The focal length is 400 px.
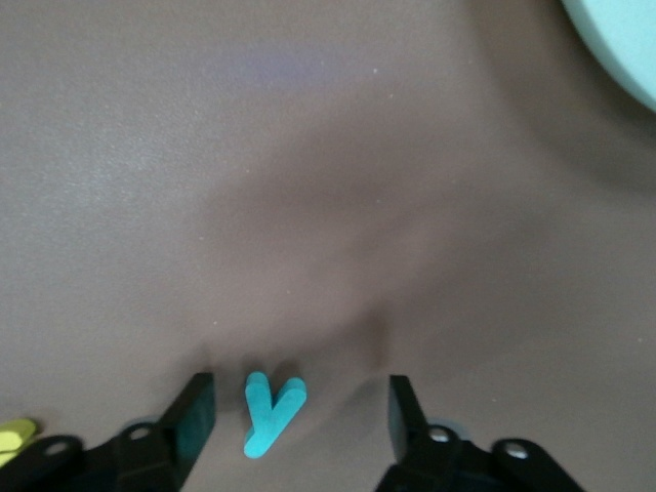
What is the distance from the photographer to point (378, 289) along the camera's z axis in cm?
15.5

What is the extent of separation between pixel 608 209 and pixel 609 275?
2.7 centimetres

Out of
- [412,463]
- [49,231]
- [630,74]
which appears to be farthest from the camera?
[49,231]

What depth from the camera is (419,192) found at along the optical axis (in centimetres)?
14.9

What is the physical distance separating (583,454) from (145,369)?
0.192m

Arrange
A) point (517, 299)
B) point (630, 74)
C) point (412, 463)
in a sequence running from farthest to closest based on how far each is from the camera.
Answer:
1. point (517, 299)
2. point (630, 74)
3. point (412, 463)

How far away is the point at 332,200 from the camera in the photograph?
0.147 metres

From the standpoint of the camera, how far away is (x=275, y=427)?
15.2 cm

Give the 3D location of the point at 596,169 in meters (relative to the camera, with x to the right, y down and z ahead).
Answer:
(0.103, -0.030, 0.153)

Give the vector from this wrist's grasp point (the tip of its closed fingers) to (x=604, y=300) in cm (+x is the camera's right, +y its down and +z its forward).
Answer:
(12.5, -3.8, 0.0)

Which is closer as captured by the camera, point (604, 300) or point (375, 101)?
point (375, 101)

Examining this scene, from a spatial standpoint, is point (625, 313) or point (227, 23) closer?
point (227, 23)

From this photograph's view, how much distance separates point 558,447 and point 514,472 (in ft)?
0.342

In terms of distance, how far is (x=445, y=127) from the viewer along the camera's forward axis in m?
0.146

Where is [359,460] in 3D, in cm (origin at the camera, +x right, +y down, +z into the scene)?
(1.2, 9.0, 16.7)

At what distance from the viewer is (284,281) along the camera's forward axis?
151 millimetres

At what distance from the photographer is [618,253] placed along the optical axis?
0.161m

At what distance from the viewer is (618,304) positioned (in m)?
0.165

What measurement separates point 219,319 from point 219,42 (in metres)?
0.099

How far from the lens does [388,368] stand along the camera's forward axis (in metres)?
0.161

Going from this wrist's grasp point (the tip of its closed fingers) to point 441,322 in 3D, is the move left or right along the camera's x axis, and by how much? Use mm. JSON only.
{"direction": "right", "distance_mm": 55}

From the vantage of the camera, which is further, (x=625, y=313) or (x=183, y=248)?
(x=625, y=313)

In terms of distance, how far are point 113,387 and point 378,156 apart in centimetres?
13.4

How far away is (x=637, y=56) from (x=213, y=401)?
0.189 m

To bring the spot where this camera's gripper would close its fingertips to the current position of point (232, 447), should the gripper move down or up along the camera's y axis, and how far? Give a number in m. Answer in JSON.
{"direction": "down", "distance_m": 0.022}

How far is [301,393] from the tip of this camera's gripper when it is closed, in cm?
1.2

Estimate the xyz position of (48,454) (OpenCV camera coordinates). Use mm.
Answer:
(-71, 53, 100)
